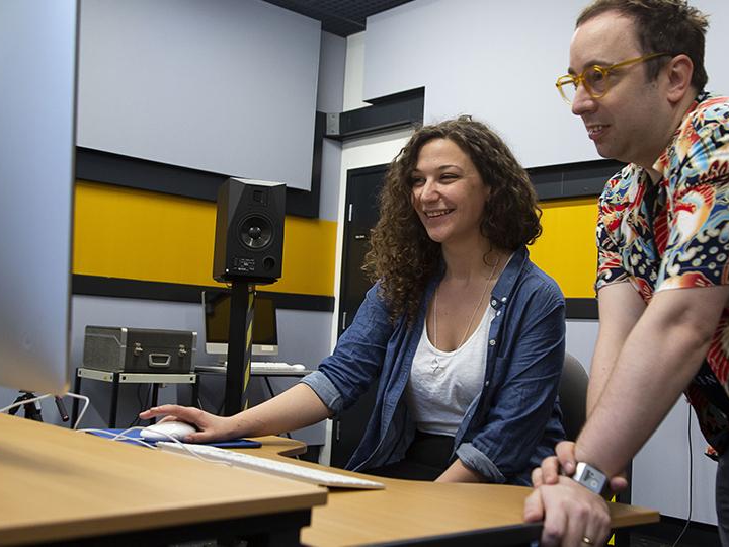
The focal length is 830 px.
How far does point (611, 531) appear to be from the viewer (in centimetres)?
110

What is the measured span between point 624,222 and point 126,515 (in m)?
1.02

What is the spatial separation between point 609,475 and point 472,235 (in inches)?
38.2

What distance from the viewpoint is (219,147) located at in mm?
5365

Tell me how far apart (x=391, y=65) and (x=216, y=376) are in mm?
2326

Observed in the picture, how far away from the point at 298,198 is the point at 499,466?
171 inches

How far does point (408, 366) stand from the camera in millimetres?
1900

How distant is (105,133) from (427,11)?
2109mm

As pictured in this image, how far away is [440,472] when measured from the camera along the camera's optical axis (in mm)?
1795

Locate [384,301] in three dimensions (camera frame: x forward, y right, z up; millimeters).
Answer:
(2032, 49, -68)

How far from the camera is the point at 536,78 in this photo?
448cm

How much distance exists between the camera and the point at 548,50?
4.43 meters

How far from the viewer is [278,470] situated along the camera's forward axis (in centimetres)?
119

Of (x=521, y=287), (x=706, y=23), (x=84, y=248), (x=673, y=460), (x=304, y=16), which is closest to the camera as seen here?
(x=706, y=23)

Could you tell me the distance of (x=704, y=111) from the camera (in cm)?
118

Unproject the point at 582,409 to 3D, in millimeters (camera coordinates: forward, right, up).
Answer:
(1920, 513, -321)

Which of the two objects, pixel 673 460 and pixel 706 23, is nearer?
pixel 706 23

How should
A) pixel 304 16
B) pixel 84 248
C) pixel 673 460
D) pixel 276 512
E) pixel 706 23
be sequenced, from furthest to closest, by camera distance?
pixel 304 16 > pixel 84 248 > pixel 673 460 > pixel 706 23 > pixel 276 512

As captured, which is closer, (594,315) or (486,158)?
(486,158)

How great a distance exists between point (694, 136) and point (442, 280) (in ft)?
3.10

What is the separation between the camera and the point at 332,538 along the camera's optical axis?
907 mm

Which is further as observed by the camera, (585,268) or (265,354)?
(265,354)

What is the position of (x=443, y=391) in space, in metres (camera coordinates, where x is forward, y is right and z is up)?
(1.85, 0.18, -0.26)
